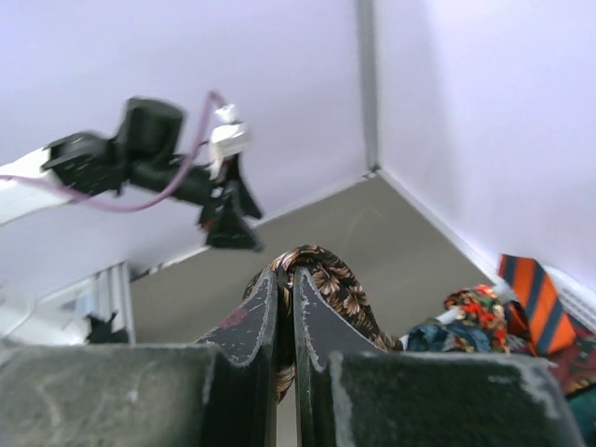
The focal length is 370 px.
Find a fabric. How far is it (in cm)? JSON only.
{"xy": [551, 331], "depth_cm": 56.6}
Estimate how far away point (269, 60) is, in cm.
77.2
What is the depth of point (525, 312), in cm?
56.9
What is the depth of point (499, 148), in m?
0.61
